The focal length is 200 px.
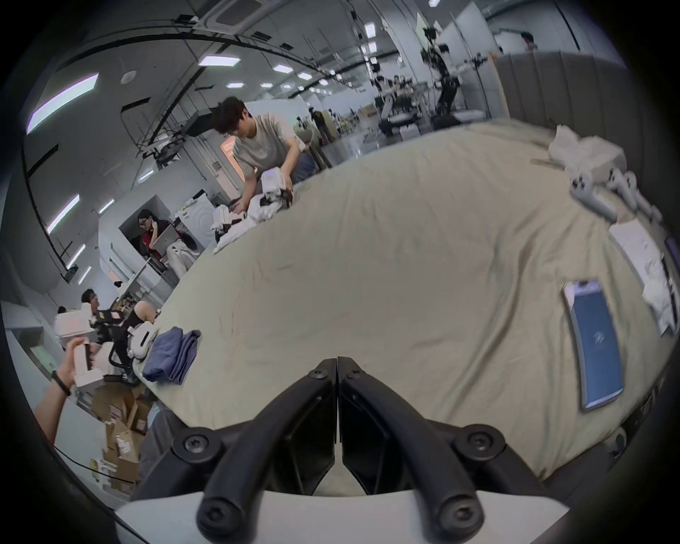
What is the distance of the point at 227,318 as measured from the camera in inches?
15.82

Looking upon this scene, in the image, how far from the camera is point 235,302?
0.43 metres

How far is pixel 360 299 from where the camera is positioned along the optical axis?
281 millimetres

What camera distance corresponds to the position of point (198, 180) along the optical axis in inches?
221.90

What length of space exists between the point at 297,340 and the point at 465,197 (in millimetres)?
398

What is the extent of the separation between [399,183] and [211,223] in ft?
9.04

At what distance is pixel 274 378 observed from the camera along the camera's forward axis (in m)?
0.24

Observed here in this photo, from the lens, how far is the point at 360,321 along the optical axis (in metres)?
0.26

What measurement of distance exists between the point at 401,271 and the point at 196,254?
2931 mm

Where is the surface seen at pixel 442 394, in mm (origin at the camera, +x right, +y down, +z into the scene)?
(97, 115, 152)

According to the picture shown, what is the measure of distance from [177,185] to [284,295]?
25.575ft

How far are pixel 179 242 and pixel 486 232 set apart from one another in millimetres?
2519

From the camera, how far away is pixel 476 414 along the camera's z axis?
12.2cm

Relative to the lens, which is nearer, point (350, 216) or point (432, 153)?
point (350, 216)

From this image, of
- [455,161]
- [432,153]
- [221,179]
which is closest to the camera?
[455,161]

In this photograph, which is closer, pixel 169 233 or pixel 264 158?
pixel 264 158

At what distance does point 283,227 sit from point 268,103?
23.641 ft

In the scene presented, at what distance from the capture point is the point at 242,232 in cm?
83.2

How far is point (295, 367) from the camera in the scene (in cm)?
24.6

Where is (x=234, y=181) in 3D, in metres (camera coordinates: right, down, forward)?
(-3.965, -3.410, 6.390)

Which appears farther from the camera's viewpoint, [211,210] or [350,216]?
[211,210]

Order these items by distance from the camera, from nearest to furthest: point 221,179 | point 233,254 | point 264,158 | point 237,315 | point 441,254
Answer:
1. point 441,254
2. point 237,315
3. point 233,254
4. point 264,158
5. point 221,179

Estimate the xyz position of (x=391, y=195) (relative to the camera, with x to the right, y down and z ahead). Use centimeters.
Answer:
(12.4, -18.6, 45.4)
